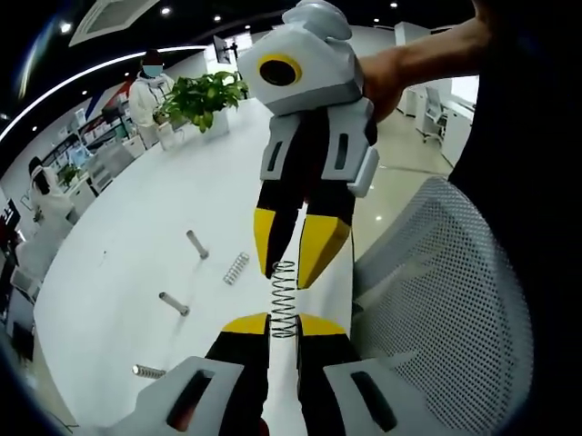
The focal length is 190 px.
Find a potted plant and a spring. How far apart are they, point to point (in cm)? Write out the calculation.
Potted plant: pixel (195, 99), depth ~ 57.0 cm
Spring: pixel (241, 261), depth ~ 28.2 cm
Gap across the image ~ 61.9 cm
Depth gap = 57.0 - 28.2 = 28.8 cm
Total distance = sqrt(gap across the image**2 + depth gap**2) = sqrt(61.9**2 + 28.8**2) = 68.3 cm
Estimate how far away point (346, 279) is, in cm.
24.6
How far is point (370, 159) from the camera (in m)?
0.101
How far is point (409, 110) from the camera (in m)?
3.107
